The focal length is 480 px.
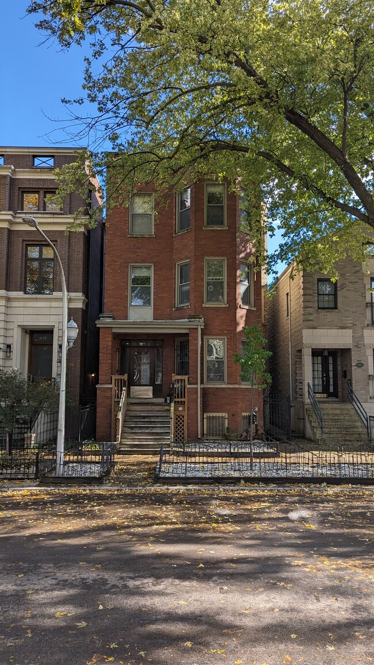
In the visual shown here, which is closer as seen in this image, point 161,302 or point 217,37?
point 217,37

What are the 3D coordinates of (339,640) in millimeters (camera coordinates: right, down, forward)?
(1438, 2912, 4508)

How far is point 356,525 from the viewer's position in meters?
8.73

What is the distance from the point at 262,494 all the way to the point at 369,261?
15000mm

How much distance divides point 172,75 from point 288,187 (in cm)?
567

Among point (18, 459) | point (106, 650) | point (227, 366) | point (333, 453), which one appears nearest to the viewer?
point (106, 650)

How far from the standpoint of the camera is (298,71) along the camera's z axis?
478 inches

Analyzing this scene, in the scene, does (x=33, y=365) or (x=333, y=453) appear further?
(x=33, y=365)

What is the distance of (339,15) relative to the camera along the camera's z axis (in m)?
11.9

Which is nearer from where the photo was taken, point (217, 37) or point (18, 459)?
point (217, 37)

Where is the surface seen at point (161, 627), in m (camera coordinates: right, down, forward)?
(-0.25, 2.92, 4.73)

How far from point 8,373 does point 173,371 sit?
709 cm

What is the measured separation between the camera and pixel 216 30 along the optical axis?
11.9 metres

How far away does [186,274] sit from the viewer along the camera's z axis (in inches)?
850

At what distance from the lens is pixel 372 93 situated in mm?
13156

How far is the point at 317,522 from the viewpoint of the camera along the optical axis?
8930 millimetres

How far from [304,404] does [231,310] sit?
5.70 metres

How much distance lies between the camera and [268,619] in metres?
4.88

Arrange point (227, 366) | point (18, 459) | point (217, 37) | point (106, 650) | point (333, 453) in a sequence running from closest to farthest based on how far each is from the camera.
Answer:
point (106, 650)
point (217, 37)
point (18, 459)
point (333, 453)
point (227, 366)

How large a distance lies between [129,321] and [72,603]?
48.6 feet

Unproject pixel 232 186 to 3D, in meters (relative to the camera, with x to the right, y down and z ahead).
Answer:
(1.85, -5.99, 19.58)

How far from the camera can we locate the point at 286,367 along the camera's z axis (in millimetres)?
26234

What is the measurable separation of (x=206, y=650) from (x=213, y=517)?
16.1ft
